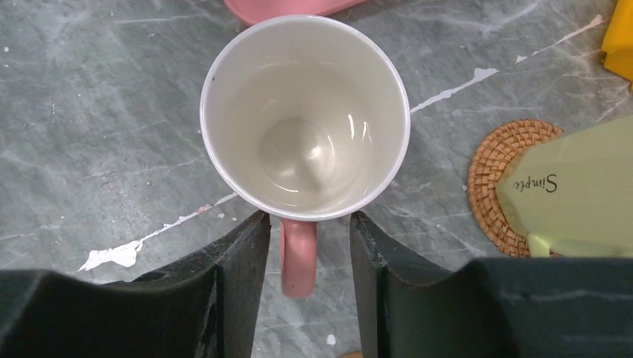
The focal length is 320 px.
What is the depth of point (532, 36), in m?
0.26
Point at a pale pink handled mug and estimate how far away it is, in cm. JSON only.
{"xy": [306, 121], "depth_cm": 16.5}
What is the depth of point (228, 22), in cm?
22.9
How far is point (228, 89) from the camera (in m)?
0.13
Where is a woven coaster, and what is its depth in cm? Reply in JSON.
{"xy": [522, 133], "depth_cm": 24.5}
